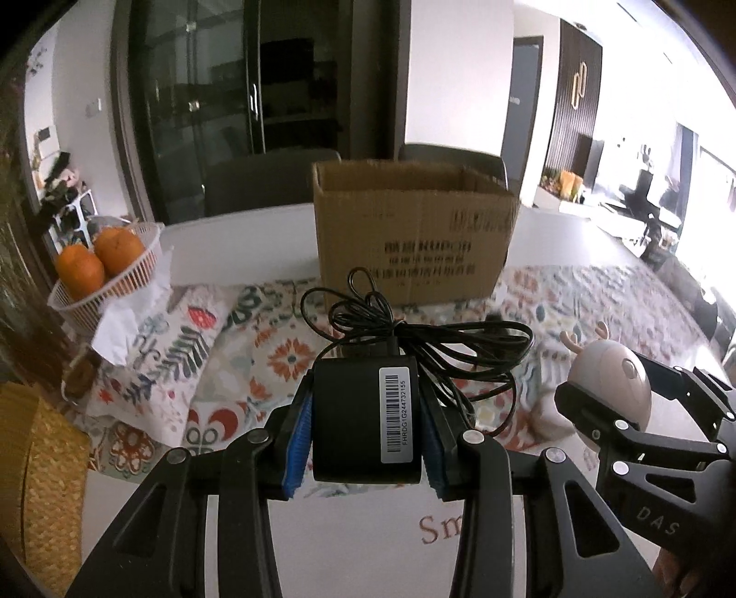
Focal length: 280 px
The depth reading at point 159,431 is 18.1 centimetres.
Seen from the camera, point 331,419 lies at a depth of 9.9 centimetres.
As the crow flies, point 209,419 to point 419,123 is 149.9 centimetres.
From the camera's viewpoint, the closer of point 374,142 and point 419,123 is point 419,123.
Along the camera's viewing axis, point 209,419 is 23.7 centimetres out.
